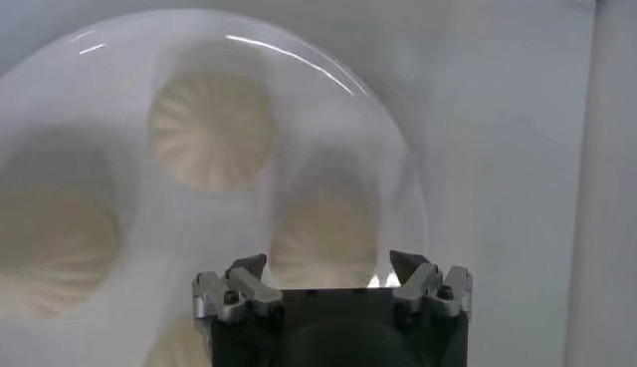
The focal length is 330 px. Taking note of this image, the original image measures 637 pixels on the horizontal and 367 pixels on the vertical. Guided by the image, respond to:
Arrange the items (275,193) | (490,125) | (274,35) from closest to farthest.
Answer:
1. (274,35)
2. (275,193)
3. (490,125)

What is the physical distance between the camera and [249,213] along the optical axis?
0.246m

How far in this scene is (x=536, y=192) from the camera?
0.980ft

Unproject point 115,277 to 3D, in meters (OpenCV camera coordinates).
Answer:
(-0.144, 0.062, 0.228)

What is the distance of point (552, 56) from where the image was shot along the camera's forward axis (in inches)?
11.57

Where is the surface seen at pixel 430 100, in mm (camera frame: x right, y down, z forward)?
(92, -75, 274)

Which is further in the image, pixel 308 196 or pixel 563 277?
pixel 563 277

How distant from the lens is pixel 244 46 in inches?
8.61

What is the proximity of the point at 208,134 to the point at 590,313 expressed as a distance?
0.385 meters

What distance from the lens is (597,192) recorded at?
306 mm

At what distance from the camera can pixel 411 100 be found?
27.1 centimetres

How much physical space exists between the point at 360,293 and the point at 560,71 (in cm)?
28.7

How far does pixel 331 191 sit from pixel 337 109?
62 mm

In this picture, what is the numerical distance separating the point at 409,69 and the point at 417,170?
8.3 centimetres

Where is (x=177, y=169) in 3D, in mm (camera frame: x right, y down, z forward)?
(-102, -14, 233)

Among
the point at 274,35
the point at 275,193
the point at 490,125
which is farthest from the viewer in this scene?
the point at 490,125

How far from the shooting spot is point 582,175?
0.306 m

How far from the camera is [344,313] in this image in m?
0.150

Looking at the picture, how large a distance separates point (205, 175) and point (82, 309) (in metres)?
0.124

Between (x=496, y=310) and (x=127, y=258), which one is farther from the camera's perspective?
(x=496, y=310)

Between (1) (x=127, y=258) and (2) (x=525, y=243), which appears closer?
(1) (x=127, y=258)

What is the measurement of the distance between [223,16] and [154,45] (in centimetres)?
4.8

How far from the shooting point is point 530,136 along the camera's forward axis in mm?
294
